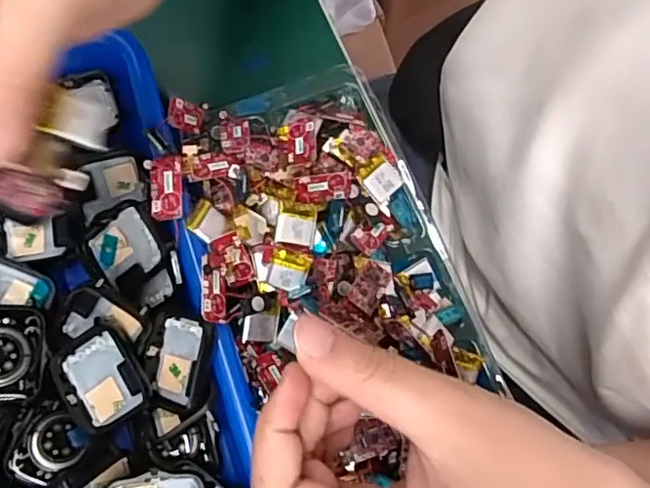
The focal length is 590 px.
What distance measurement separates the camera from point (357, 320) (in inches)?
10.08

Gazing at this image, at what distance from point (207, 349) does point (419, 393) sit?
11.0 centimetres

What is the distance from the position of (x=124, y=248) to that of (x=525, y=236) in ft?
0.690

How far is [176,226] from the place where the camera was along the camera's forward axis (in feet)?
0.873

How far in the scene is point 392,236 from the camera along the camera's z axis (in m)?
0.307

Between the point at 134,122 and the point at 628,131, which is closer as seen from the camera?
the point at 628,131

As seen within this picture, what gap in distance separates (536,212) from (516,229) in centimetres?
2.1

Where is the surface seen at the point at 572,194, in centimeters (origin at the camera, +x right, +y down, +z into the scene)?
(11.6, -2.3, 27.9)

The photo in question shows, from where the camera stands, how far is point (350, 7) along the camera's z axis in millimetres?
799

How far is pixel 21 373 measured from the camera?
0.819 ft

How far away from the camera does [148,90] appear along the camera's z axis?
297 mm

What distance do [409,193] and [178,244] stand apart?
11.9 cm

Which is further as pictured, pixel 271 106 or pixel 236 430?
pixel 271 106

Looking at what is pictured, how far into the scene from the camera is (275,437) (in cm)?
17.0

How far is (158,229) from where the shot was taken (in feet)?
0.869

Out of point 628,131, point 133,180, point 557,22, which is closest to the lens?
point 628,131

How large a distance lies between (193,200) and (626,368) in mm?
210

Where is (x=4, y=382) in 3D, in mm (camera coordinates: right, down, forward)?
(-135, 58, 246)

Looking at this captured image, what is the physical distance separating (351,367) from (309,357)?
0.041 feet

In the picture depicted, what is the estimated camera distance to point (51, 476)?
245 millimetres

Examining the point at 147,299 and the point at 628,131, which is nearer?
the point at 628,131

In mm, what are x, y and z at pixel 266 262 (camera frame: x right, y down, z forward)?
(-28, 9, 281)

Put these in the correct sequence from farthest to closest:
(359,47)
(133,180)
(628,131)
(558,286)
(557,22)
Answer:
(359,47) > (558,286) > (133,180) > (557,22) > (628,131)
